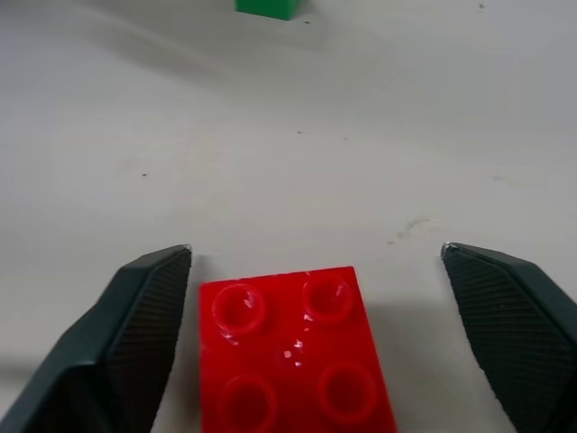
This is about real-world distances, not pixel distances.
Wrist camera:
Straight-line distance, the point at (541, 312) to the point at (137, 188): 12.2 cm.
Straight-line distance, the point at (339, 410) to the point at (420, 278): 5.7 cm.
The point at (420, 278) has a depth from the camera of 11.3 cm.
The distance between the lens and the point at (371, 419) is 6.9 cm.
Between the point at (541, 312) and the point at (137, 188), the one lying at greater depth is the point at (137, 188).
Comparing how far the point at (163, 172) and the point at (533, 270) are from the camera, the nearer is the point at (533, 270).
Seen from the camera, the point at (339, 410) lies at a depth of 6.9 cm.
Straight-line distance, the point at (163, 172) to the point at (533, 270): 11.7 cm.
